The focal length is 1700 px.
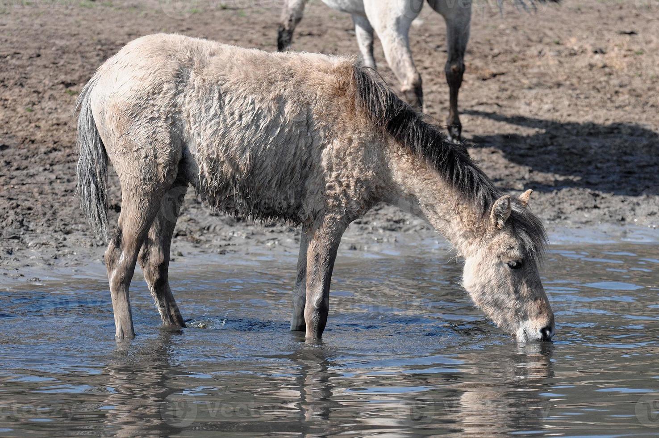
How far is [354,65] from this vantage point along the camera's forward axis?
36.6ft

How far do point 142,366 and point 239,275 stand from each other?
5.07m

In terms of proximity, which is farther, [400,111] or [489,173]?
[489,173]

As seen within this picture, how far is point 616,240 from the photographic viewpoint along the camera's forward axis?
17.4 m

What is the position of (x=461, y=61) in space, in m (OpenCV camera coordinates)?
(1.56, -1.86, 20.08)

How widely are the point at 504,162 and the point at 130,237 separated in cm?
984

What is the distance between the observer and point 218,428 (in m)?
7.83

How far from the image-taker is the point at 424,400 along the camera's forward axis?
8812mm

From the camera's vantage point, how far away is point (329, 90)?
35.7 feet

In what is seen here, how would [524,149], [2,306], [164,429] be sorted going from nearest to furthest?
[164,429], [2,306], [524,149]

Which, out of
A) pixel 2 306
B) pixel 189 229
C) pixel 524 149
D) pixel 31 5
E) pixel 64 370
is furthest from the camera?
pixel 31 5

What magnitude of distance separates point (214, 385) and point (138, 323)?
323cm

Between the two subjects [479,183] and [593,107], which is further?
[593,107]

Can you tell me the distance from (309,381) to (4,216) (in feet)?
23.5

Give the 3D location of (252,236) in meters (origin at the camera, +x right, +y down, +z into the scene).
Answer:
(-0.76, 0.17, 16.84)

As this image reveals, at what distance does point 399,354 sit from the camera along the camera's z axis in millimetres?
10766

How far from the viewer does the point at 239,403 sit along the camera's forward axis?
8531 mm

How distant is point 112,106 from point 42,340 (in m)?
1.58

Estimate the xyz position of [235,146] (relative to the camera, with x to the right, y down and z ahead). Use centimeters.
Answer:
(-60, -46, 1072)

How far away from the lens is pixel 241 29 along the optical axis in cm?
2498

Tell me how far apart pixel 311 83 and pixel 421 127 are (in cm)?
77

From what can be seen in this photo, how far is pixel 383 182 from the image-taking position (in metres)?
11.0
